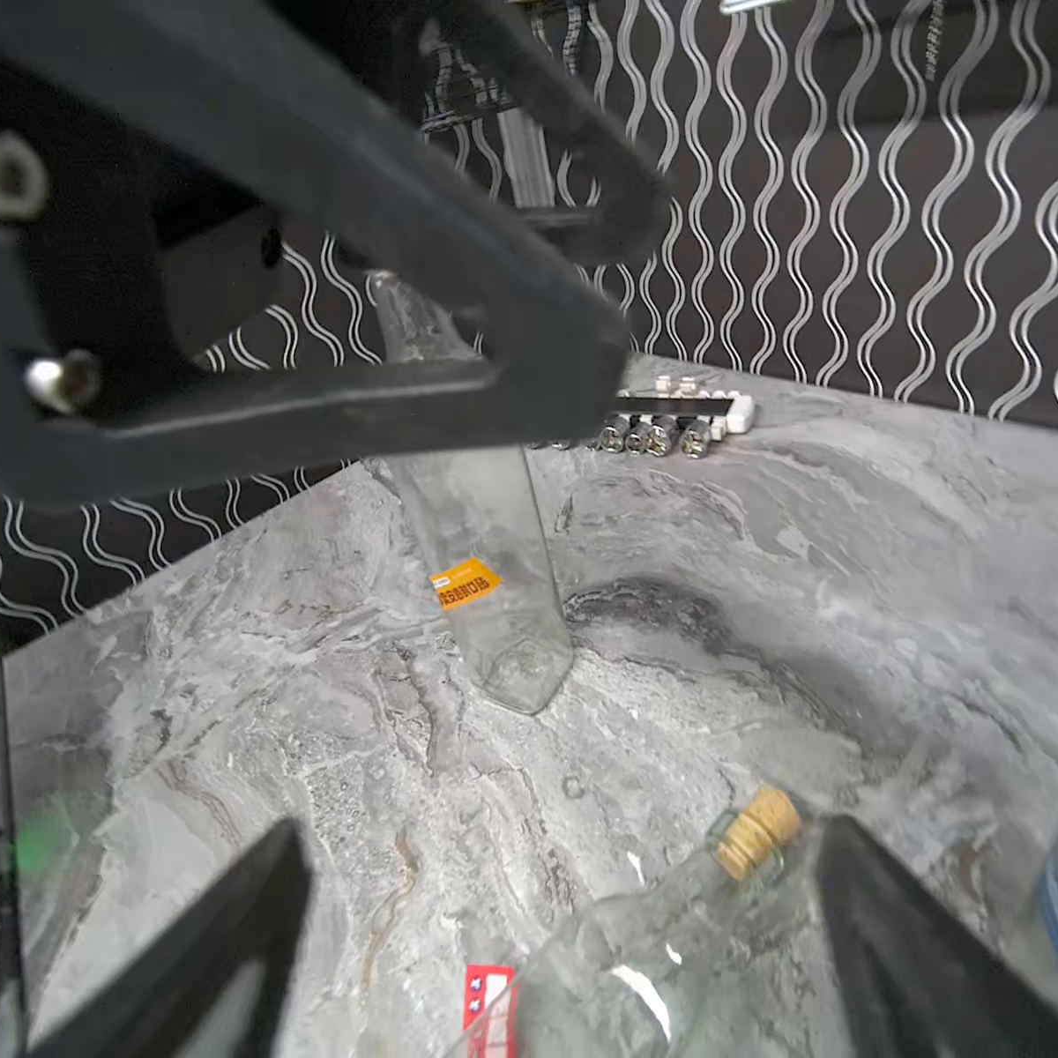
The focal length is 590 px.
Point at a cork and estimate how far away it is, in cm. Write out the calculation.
Position in the image: (762, 831)
Endpoints: (727, 871), (789, 799)
Span in the image = sqrt((789 - 727)**2 + (871 - 799)**2) = 95 px
Physical span ~ 3.9 cm
Distance from the camera = focal length * physical span / span in the image = 590 * 3.9 / 95 = 24.2 cm
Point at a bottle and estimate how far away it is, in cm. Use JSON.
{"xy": [608, 994], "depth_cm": 24.5}
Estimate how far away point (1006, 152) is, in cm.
46.1
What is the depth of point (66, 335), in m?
0.07
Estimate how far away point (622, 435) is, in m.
0.59
